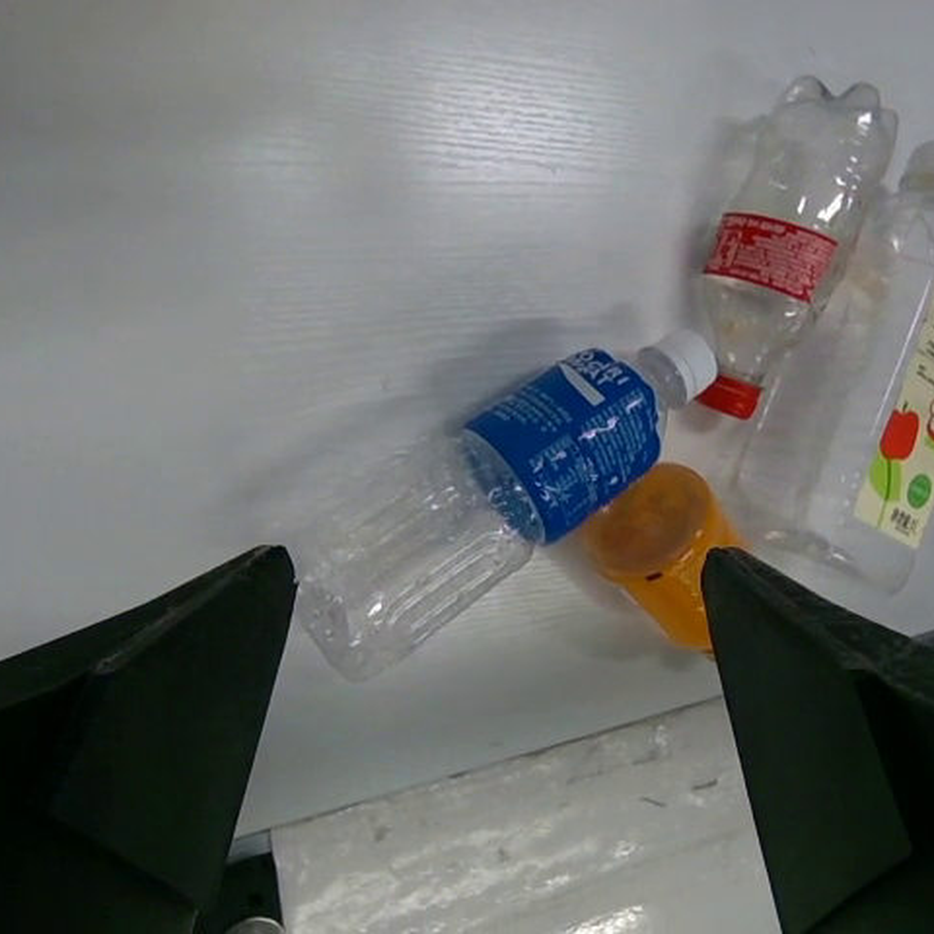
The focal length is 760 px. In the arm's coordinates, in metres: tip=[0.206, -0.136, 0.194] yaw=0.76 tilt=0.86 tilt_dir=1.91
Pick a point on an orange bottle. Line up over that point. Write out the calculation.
Orange bottle: pixel (646, 543)
Going straight down, the gripper lands at: (321, 466)
Offset right in the picture ≈ 0.128 m
Offset up in the picture ≈ -0.036 m
Picture right, in the arm's axes = (cos(yaw), sin(yaw)) = (cos(0.76), sin(0.76)) = (0.725, 0.689)
Picture up, in the arm's axes = (-sin(yaw), cos(yaw)) = (-0.689, 0.725)
Move = offset right × picture right + offset up × picture up = 0.128 × (0.725, 0.689) + (-0.036) × (-0.689, 0.725) = (0.118, 0.062) m
New position = tip + move = (0.206, -0.136) + (0.118, 0.062) = (0.324, -0.074) m
Length of the move = √(0.118² + 0.062²) = 0.133 m
Already lined up (within 0.02 m)? 0.133 ≥ 0.02, so no
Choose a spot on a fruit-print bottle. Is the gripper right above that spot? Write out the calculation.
Fruit-print bottle: pixel (841, 467)
Going straight down, the gripper lands at: (321, 466)
Offset right in the picture ≈ 0.222 m
Offset up in the picture ≈ -0.006 m
Picture right, in the arm's axes = (cos(yaw), sin(yaw)) = (cos(0.76), sin(0.76)) = (0.725, 0.689)
Picture up, in the arm's axes = (-sin(yaw), cos(yaw)) = (-0.689, 0.725)
Move = offset right × picture right + offset up × picture up = 0.222 × (0.725, 0.689) + (-0.006) × (-0.689, 0.725) = (0.165, 0.149) m
New position = tip + move = (0.206, -0.136) + (0.165, 0.149) = (0.371, 0.013) m
Length of the move = √(0.165² + 0.149²) = 0.222 m
Lined up (within 0.02 m)? 0.222 ≥ 0.02, so no
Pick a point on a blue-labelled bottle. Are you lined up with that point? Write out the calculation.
Blue-labelled bottle: pixel (413, 539)
Going straight down, the gripper lands at: (321, 466)
Offset right in the picture ≈ 0.033 m
Offset up in the picture ≈ -0.031 m
Picture right, in the arm's axes = (cos(yaw), sin(yaw)) = (cos(0.76), sin(0.76)) = (0.725, 0.689)
Picture up, in the arm's axes = (-sin(yaw), cos(yaw)) = (-0.689, 0.725)
Move = offset right × picture right + offset up × picture up = 0.033 × (0.725, 0.689) + (-0.031) × (-0.689, 0.725) = (0.045, 0.000) m
New position = tip + move = (0.206, -0.136) + (0.045, 0.000) = (0.251, -0.136) m
Length of the move = √(0.045² + 0.000²) = 0.045 m
Lined up (within 0.02 m)? 0.045 ≥ 0.02, so no
